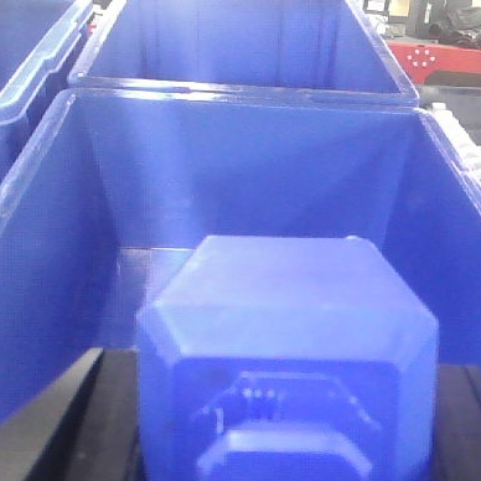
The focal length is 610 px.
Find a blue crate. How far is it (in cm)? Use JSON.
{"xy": [319, 50], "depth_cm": 95.4}
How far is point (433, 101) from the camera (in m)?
1.043
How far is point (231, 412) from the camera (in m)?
0.079
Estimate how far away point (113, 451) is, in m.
0.087
